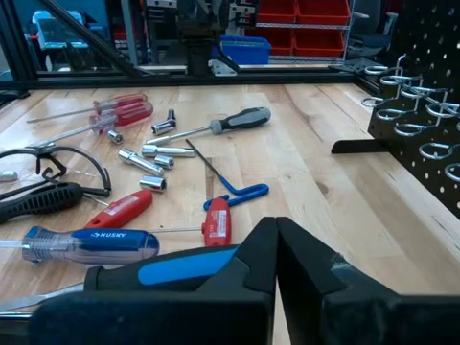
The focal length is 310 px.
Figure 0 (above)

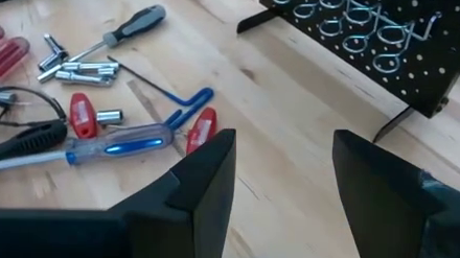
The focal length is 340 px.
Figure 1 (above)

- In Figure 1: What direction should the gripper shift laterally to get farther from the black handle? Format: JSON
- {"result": "right"}
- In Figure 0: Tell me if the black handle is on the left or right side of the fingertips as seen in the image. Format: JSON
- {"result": "left"}
